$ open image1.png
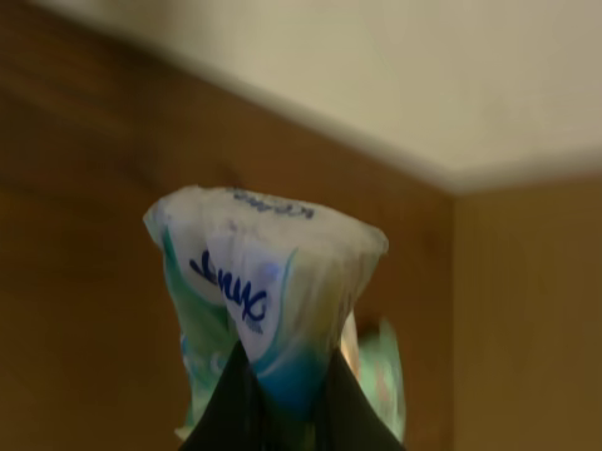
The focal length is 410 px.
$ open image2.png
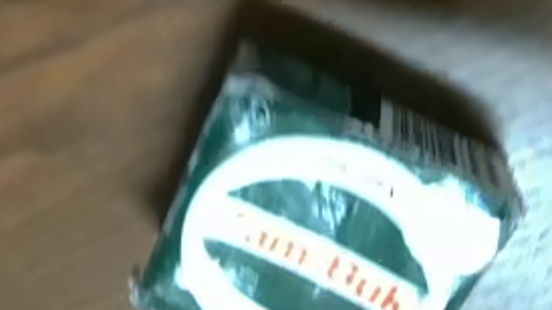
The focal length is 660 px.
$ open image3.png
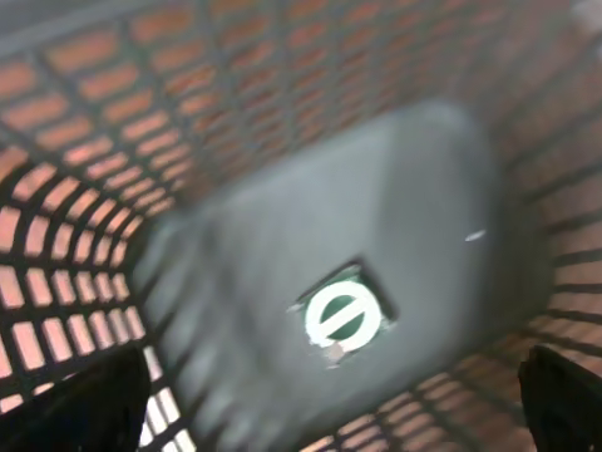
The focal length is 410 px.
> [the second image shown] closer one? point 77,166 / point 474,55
point 474,55
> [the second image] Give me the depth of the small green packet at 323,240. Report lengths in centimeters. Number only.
13
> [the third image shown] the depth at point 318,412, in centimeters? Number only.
35
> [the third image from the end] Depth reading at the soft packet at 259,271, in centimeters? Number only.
8
